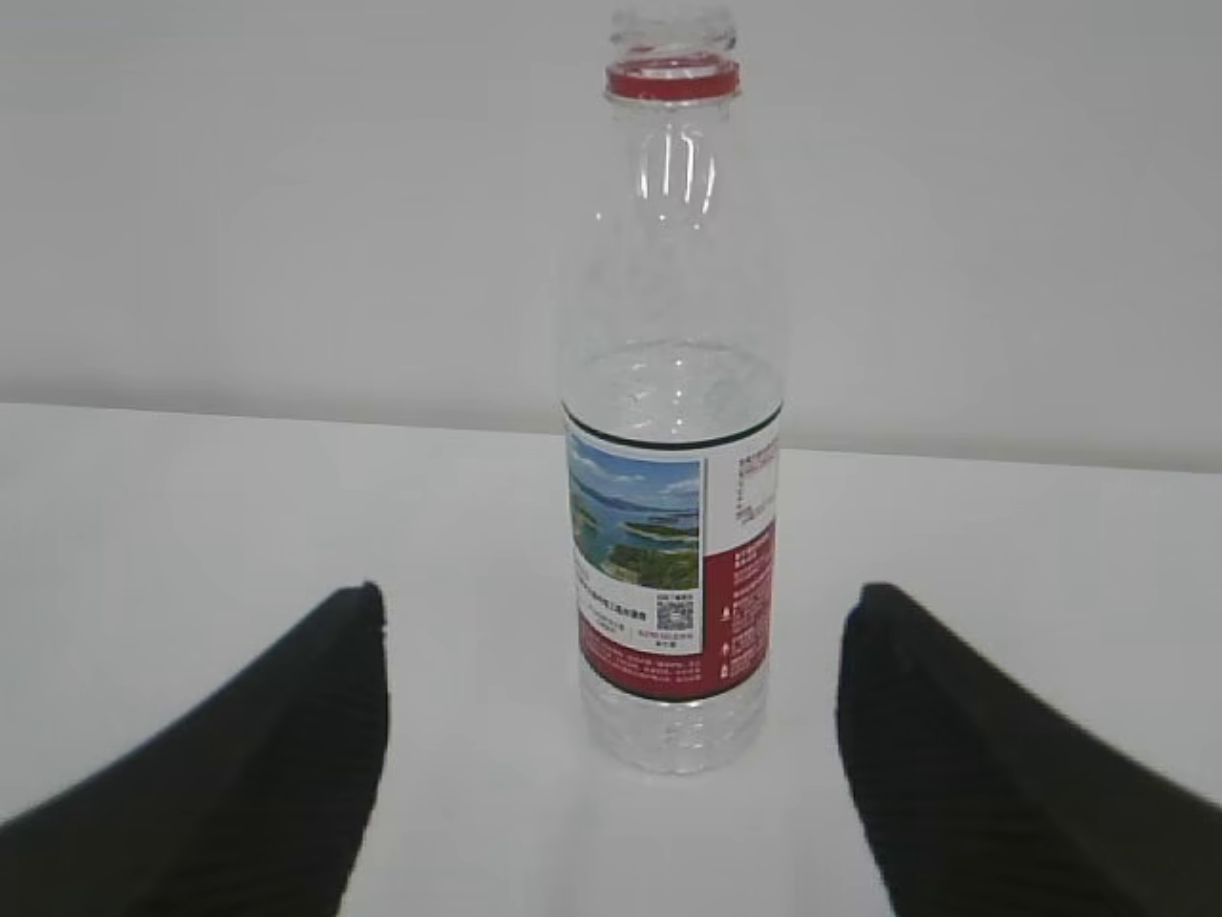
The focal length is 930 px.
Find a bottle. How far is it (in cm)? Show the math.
Position in the image: (673, 310)
Opposite edges: (562, 391), (781, 391)
Apparent size = 781 - 562 = 219 px
Physical size ≈ 5.9 cm
Distance = focal length · physical size / apparent size = 930 · 5.9 / 219 = 25.1 cm
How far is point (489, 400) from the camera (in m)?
0.515
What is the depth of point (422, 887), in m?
0.273
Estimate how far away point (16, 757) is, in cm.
32.0
